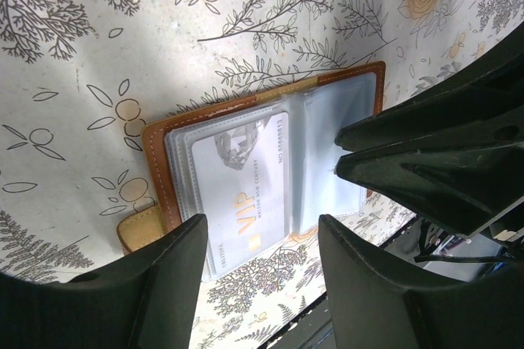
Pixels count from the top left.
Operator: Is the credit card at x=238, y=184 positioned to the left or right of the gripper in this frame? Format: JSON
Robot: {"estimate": "left"}
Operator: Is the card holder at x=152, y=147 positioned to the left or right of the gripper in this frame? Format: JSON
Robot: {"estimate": "left"}
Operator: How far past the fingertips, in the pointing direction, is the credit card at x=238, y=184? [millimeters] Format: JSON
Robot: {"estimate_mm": 18}
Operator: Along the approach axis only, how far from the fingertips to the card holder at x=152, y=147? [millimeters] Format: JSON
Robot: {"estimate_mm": 12}
